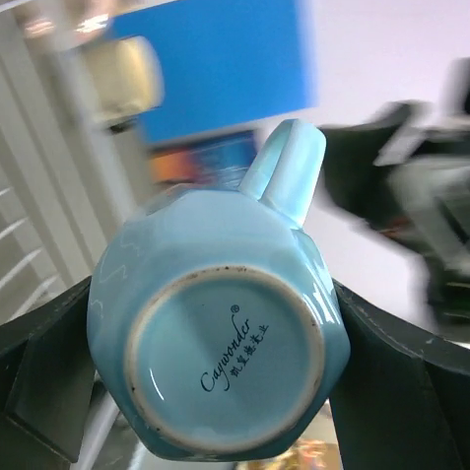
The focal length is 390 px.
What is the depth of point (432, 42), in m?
0.578
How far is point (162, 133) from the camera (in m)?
0.666
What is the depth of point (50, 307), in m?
0.109
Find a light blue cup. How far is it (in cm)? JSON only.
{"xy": [218, 341], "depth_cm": 9.1}
